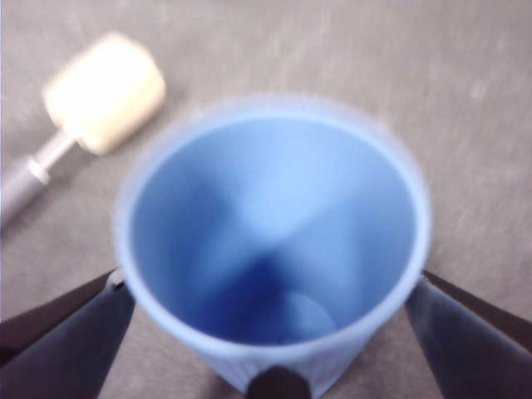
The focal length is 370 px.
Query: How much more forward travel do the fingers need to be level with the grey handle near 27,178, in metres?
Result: The grey handle near 27,178: 0.110 metres.
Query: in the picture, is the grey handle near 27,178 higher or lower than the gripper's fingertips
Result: The grey handle near 27,178 is higher in the picture.
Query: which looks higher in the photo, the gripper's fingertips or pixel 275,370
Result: In the photo, the gripper's fingertips appear higher than pixel 275,370.
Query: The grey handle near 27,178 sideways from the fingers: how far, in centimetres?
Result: 15.4 centimetres to the left to line up with the grey handle near 27,178.
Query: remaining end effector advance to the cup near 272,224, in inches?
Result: 1.1 inches more.
